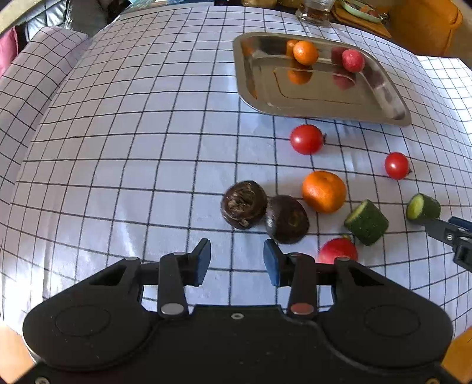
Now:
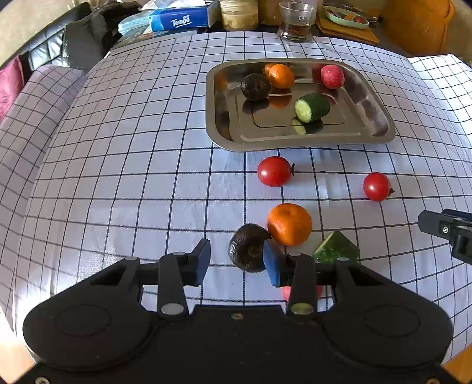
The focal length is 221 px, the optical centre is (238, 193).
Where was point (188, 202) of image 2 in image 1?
[215, 164]
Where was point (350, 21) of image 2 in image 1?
[364, 13]
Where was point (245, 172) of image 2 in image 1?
[275, 138]
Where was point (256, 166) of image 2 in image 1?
[287, 133]
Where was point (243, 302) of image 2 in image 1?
hidden
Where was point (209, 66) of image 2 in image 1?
[230, 36]
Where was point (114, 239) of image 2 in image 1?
[125, 204]
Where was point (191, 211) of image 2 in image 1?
[219, 173]
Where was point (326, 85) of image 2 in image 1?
[346, 68]
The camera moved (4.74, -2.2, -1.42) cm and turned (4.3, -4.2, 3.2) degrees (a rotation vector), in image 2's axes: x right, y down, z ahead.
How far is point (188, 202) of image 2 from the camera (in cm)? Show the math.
Match in image 1: (215, 164)
Lens distortion: small
Without the rotation = (215, 164) rotated by (-4.3, 4.2, -3.2) degrees = (230, 182)
Disparity in x = 230 − 188 = 42 px
Pixels from centre = 230 − 238 = -8 px
Depth = (focal length × move right − pixels from centre × move ahead) ÷ disparity = (221 × 4.74 − (-8) × (-1.42)) ÷ 42 = (1047.54 − 11.36) ÷ 42 = 1036.18 ÷ 42 = 24.7 cm
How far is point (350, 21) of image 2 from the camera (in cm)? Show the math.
Match in image 1: (364, 13)
Lens distortion: too large to triangulate
Estimated depth ≈ 39.8 cm
